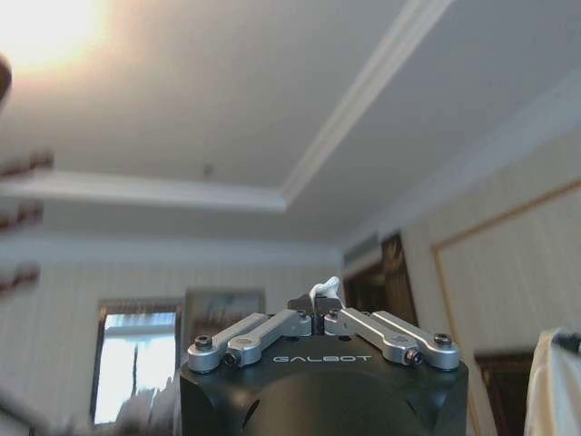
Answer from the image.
1. distance from camera to the point at 523,292 in feet? Number only.
6.8
2. Of the point at 526,353 and the point at 77,37, which one is farther from the camera?
point at 526,353
3. Please verify whether the lens is less than 20 ft from the point at 469,222.
Yep
4. depth of the point at 269,239
[feet] Number only.
12.6
5. Is the point at 526,22 nearer the camera than the point at 434,257 is?
Yep
6. How far apart are the point at 526,353 and the point at 269,239 in real space, point to point in feet? Number only.
8.1
